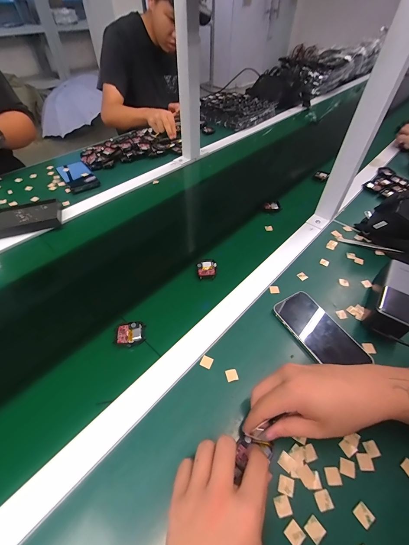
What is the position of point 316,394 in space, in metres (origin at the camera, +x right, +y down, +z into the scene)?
(0.111, 0.120, 0.246)

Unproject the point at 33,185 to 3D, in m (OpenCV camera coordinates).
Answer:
(-0.461, -0.234, 0.675)

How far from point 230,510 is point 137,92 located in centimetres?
140.7

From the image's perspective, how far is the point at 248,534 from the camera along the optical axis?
0.638 feet

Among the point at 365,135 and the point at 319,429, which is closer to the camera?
the point at 319,429

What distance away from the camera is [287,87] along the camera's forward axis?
114.5 cm

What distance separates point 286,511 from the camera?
10.16 inches

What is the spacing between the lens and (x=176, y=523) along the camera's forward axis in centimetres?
21.5

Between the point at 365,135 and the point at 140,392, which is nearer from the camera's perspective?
the point at 365,135

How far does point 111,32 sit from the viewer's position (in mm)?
954

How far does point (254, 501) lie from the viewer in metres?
0.21

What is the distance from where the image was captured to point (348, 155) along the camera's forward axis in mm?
485

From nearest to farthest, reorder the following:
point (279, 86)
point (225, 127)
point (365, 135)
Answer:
point (365, 135) → point (225, 127) → point (279, 86)

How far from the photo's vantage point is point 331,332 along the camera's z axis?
15.11 inches

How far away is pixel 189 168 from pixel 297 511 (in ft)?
2.66

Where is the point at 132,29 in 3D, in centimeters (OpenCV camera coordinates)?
(-28.8, -97.3, 100.1)

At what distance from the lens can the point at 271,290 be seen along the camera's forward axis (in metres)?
0.45

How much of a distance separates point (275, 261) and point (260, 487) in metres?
0.53

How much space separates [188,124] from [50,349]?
847mm

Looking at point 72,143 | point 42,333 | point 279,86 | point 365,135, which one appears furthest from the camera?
point 72,143

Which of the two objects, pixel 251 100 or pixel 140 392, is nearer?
pixel 140 392

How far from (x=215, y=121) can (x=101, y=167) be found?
1.731 ft

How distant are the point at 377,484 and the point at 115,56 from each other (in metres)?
1.43
